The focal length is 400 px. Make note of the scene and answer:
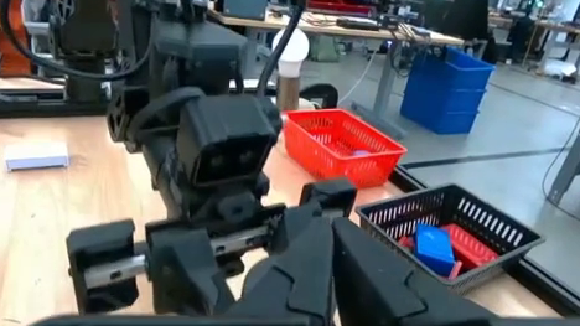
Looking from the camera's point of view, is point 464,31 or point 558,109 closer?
point 464,31

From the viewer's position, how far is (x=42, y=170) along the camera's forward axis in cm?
45.5

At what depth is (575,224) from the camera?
7.215 feet

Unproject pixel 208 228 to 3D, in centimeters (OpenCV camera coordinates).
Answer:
(-4.8, 3.9, 23.9)

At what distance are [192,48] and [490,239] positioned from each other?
35.4 cm

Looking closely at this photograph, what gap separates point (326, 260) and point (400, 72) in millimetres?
3860

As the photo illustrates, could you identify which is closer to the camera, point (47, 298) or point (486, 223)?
point (47, 298)

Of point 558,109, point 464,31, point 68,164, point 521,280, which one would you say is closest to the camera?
point 521,280

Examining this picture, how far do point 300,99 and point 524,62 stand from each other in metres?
5.95

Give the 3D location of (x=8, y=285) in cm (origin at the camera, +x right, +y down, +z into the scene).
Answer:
(-21.7, 9.4, 30.6)

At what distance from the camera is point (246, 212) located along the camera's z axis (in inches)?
9.79

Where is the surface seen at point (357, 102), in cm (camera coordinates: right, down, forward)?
(59.2, -53.1, 353.6)

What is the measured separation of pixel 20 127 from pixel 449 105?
9.840 ft

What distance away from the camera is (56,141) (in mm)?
519

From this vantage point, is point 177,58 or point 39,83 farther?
point 39,83

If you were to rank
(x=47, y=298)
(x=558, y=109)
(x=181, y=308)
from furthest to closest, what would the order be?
(x=558, y=109)
(x=47, y=298)
(x=181, y=308)

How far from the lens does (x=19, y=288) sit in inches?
12.00

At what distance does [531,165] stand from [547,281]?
9.530 ft

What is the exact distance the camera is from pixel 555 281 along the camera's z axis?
380 mm

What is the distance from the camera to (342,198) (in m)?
0.27

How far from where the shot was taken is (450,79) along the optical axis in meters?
3.00

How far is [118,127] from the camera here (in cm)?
33.0

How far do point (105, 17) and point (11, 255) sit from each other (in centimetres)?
33.1
